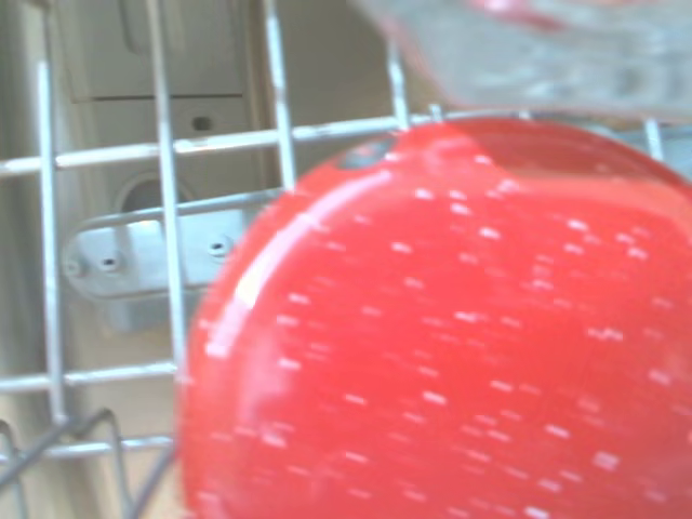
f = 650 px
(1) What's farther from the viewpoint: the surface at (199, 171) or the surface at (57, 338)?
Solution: The surface at (199, 171)
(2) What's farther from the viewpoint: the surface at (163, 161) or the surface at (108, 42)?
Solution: The surface at (108, 42)
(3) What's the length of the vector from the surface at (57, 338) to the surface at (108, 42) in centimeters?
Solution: 15.6 centimetres
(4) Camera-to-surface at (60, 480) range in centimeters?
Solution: 28.1 centimetres
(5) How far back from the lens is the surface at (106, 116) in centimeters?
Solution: 27.7 centimetres
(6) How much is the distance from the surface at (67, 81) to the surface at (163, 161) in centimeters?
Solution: 12.6 centimetres
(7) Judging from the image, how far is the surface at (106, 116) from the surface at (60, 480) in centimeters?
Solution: 15.7 centimetres
